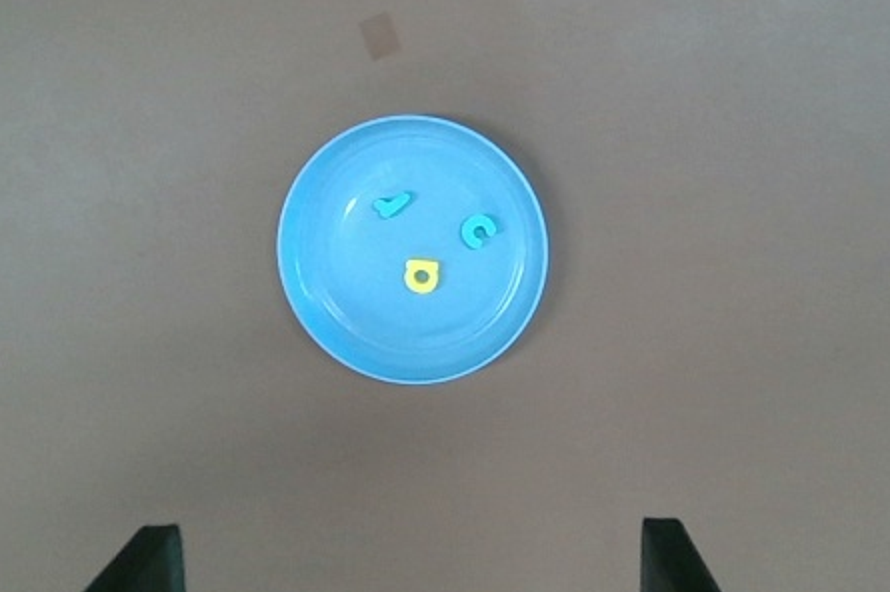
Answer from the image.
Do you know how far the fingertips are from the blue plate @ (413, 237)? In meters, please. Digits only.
0.421

